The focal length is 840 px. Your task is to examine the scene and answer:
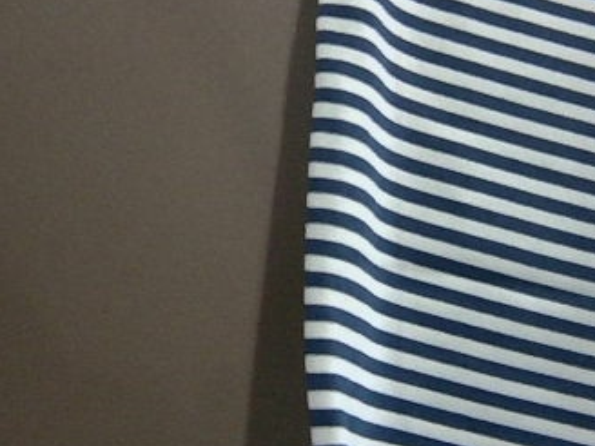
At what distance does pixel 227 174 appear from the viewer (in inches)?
7.31

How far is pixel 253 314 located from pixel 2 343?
0.174ft

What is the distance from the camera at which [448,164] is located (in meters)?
0.190

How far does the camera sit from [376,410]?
0.605 feet

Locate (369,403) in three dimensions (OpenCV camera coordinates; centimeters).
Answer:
(1.5, 3.8, 18.4)

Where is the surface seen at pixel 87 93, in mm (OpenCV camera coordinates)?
(-46, -29, 184)

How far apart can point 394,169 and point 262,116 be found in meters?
0.032

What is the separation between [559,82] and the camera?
194mm

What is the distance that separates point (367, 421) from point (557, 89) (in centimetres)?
8.6

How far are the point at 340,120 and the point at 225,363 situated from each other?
0.058m

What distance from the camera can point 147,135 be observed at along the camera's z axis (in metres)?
0.185

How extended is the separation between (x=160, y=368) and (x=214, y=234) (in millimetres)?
31

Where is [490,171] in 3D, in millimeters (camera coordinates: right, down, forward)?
(44, -12, 191)

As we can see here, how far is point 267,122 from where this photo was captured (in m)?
0.187

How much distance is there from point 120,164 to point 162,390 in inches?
1.94

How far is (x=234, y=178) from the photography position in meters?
0.186

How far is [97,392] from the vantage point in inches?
7.13

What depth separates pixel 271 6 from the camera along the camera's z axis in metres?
0.188
